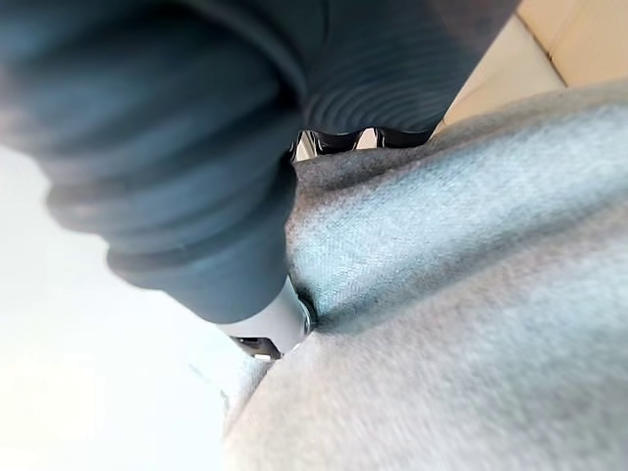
<question>Depth comparison between the spot at (451, 346) and the spot at (437, 16): which is farther?</question>
<answer>The spot at (451, 346)</answer>
<question>Depth comparison between the spot at (399, 381) and the spot at (199, 283): which is farther?</question>
<answer>The spot at (399, 381)</answer>
<question>What's the depth of the spot at (476, 414) in this frame?</question>
<answer>7.4 centimetres</answer>
<question>If I'm looking through this camera, how far away is the spot at (523, 393)?</question>
<answer>7.1 centimetres</answer>
<question>Taking depth into account, what's the distance between the spot at (199, 283) and the spot at (476, 414)?</question>
<answer>7.5 centimetres</answer>
<question>What's the range from the camera to the spot at (573, 241)?</question>
<answer>8.2 centimetres</answer>
<question>Distance, the spot at (437, 16) to the spot at (573, 241)?</question>
<answer>7.2 centimetres</answer>
